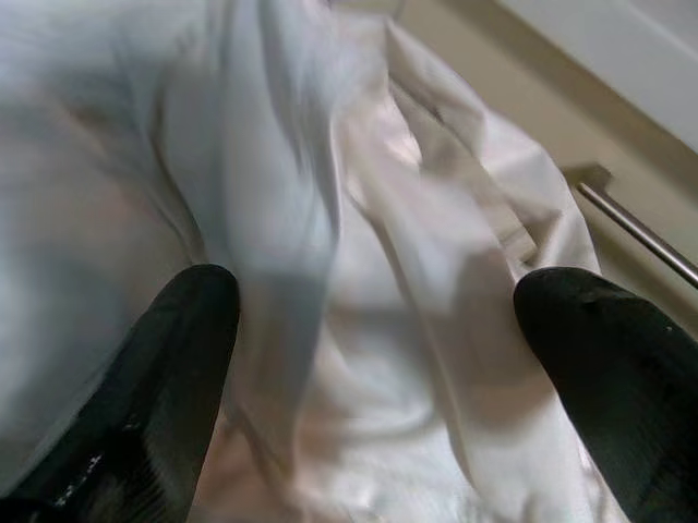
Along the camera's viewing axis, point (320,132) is 10 cm out.
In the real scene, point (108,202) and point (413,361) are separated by 9 cm, point to point.
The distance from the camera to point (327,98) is 9 cm.
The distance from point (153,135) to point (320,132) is 6 cm.
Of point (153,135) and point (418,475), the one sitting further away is point (153,135).
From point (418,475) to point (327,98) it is 8 cm.
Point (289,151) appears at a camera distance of 10 cm.
